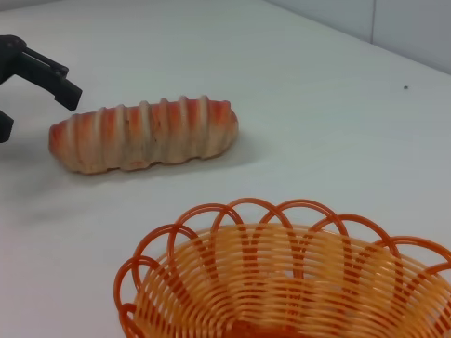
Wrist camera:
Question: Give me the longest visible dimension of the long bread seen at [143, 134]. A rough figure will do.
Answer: I'd guess 14 cm.

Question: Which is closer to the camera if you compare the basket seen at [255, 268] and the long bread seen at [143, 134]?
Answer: The basket, I think.

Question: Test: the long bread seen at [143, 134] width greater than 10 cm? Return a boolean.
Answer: False

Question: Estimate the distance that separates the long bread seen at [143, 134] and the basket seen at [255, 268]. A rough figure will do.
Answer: It's about 16 cm.

